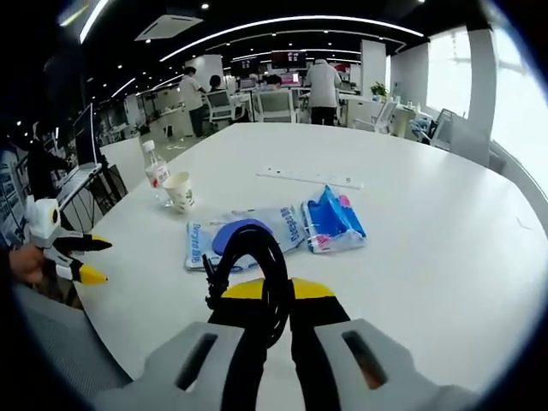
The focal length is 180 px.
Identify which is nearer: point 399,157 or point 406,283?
point 406,283

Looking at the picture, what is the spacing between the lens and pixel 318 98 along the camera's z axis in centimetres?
216.6

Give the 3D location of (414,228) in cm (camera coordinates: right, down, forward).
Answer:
(29.2, 5.4, 30.1)

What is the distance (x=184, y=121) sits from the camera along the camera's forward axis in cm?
380.4

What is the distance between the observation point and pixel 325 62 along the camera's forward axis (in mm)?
1799

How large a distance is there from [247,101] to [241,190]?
3.239 metres

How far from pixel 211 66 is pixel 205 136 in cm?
283.1

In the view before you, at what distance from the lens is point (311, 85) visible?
2126 millimetres

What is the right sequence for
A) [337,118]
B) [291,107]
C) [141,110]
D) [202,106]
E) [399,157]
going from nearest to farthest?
1. [399,157]
2. [291,107]
3. [337,118]
4. [202,106]
5. [141,110]

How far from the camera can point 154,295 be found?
0.223 metres

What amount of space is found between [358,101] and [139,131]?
18.320 feet

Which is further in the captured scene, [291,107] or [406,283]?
[291,107]

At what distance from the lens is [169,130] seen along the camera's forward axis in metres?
4.055

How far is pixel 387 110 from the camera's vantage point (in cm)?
160.4

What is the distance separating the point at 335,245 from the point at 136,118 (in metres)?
6.010

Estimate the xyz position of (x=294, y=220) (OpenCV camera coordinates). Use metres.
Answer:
(0.031, 0.032, 0.320)

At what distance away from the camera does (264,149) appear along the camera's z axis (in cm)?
65.9

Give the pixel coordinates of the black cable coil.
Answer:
(253, 265)
